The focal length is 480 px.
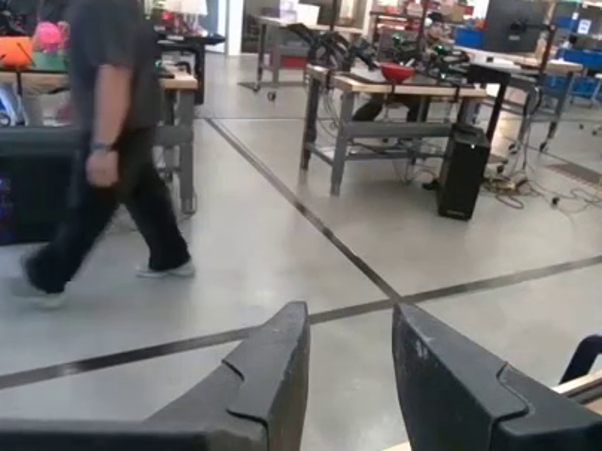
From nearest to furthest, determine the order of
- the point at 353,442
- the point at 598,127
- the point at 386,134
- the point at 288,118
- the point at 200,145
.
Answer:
the point at 353,442 → the point at 386,134 → the point at 200,145 → the point at 288,118 → the point at 598,127

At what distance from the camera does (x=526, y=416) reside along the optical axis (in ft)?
0.19

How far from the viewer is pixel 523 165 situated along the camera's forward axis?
192.77 inches

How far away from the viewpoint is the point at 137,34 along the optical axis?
1.68 m

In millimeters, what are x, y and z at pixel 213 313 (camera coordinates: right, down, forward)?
(-407, 414, 2261)

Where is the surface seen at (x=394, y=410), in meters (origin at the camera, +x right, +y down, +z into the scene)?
(0.358, 0.709, 1.813)

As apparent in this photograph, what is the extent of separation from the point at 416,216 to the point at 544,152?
2889 millimetres

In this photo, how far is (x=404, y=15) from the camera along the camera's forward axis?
454.1 centimetres

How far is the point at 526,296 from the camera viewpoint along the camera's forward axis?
2.69m

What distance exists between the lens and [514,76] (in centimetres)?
425.2

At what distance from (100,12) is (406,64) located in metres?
2.66

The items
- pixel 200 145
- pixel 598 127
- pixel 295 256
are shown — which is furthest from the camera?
pixel 598 127

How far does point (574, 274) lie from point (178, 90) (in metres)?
2.74

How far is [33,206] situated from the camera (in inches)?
101.79

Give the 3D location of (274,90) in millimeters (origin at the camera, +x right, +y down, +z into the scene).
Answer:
(-340, -1788, 6457)

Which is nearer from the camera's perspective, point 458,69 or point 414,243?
point 414,243

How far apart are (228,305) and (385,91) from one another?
200.6 centimetres

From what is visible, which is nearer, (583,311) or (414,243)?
(583,311)

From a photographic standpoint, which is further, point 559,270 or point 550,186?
point 550,186

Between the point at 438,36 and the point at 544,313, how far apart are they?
2.85 meters

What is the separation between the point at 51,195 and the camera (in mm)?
2599

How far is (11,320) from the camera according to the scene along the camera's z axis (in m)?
2.05

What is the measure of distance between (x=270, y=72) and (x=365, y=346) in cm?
542.2
